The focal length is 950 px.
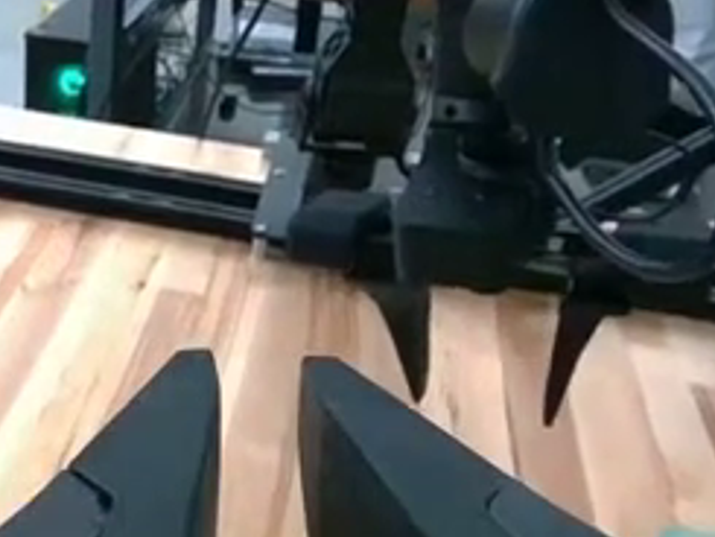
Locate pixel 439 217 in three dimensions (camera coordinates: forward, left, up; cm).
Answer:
(39.6, -3.1, 2.1)

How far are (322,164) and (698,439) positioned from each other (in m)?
0.332

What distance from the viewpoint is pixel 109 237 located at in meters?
0.759

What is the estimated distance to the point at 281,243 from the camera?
77.2 centimetres

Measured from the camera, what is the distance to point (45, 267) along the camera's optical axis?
704 millimetres

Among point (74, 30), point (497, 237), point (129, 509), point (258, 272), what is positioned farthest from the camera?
point (74, 30)

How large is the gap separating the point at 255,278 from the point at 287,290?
0.029 metres

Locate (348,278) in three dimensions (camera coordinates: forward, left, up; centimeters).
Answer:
(76.9, 1.0, -0.8)

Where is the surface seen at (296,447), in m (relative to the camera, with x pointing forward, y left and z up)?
(0.588, 0.039, -0.110)

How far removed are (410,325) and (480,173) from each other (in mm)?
97

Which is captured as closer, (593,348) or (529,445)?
(529,445)

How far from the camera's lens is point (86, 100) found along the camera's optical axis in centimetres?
204.1

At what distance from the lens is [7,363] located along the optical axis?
0.601 metres

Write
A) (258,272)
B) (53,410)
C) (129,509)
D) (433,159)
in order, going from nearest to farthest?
(129,509), (433,159), (53,410), (258,272)

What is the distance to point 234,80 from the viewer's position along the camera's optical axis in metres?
2.812

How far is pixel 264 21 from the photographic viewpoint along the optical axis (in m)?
3.385

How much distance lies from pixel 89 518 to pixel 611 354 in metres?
0.704

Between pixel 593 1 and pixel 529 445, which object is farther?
pixel 529 445

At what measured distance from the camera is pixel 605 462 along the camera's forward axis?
0.633 meters

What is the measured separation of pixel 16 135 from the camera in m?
0.859

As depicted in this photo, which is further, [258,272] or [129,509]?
[258,272]

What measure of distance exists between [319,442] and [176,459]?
0.019m

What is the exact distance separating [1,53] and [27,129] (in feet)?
9.163
